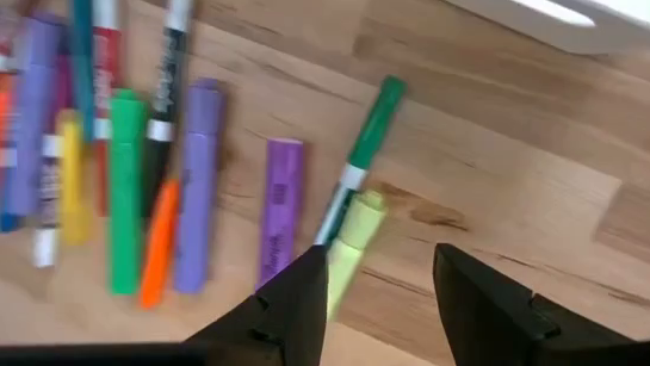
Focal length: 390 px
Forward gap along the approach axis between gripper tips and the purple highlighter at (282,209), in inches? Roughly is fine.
4in
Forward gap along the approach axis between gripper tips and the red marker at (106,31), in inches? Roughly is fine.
5in
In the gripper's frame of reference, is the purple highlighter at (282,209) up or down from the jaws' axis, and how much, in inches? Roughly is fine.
down 1in
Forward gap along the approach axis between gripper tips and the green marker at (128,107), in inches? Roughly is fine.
5in
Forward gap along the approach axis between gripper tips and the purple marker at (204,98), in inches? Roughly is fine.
4in
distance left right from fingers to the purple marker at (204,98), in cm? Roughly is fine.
left 9cm
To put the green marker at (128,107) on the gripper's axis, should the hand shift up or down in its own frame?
up
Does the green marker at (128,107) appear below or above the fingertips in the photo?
above
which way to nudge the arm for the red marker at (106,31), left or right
left
